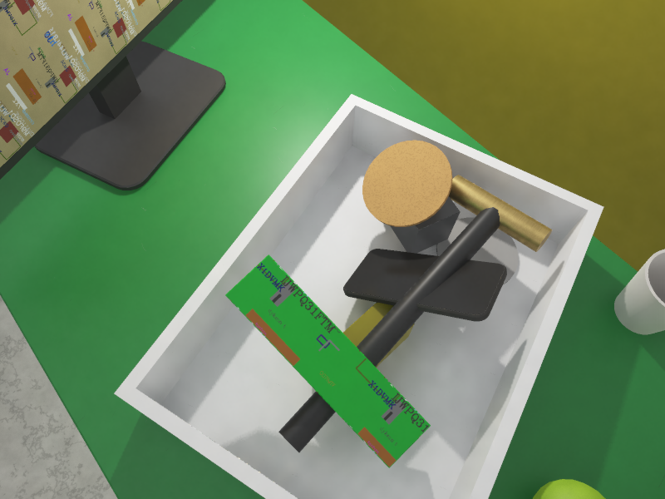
Is pixel (306, 132) nearer to the camera than the monitor at (86, 58), or the other way round?
That's the monitor at (86, 58).
Is pixel (651, 106) nearer to the camera than the box at (328, 360), or the other way round?
That's the box at (328, 360).
Is pixel (374, 37) nearer to the camera than pixel (86, 388), or the other way round?
That's pixel (86, 388).
Is the hammer at (426, 284) nearer to the camera than pixel (195, 85), or the other way round?
That's the hammer at (426, 284).
Is pixel (460, 413) nearer to the camera than pixel (443, 244), or the other way round?
That's pixel (460, 413).
What is the true 3D distance from pixel (374, 37) to the phone at (447, 298)?
It comes to 92.2 centimeters.
